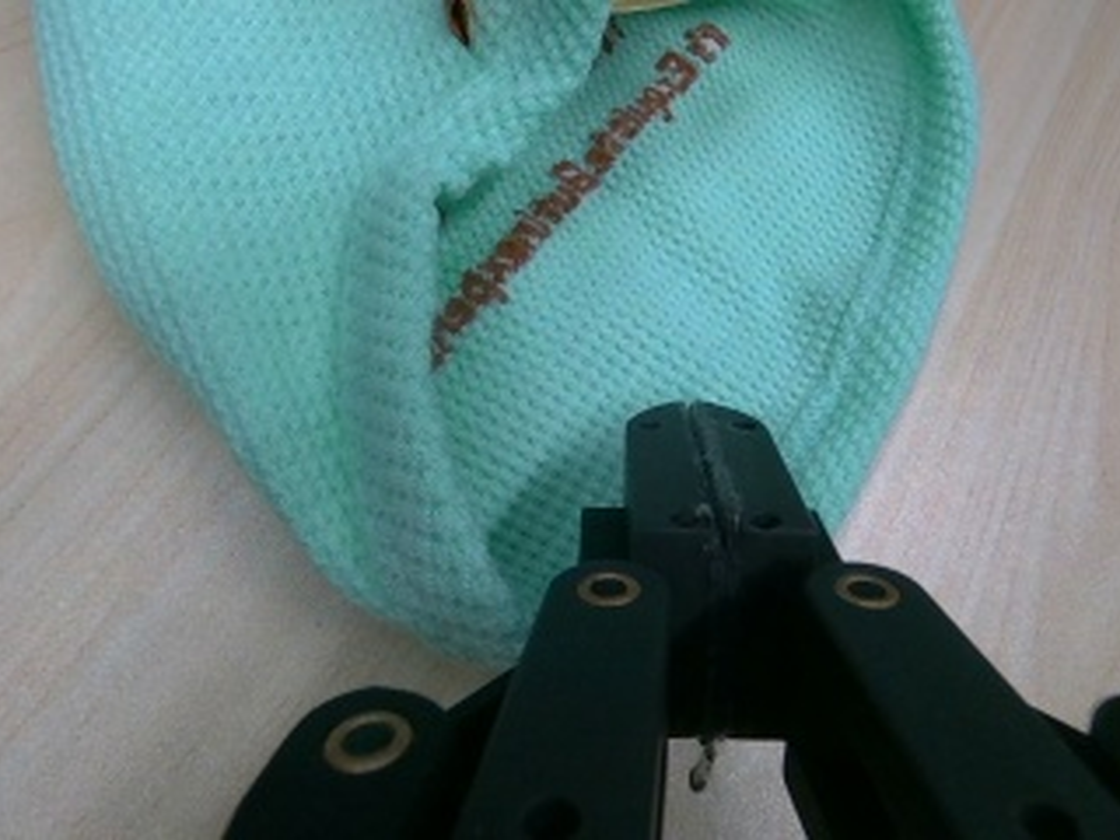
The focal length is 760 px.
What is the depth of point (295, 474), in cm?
8.7
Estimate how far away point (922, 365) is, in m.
0.132
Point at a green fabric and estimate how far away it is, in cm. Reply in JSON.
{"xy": [309, 155], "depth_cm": 9.8}
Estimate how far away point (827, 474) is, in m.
0.104
